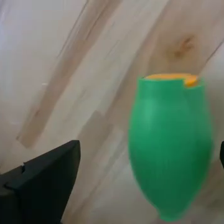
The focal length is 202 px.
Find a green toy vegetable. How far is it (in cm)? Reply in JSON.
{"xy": [171, 149], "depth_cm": 9.1}
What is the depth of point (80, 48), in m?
0.138
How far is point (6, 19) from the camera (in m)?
0.143
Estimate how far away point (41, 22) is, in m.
0.139
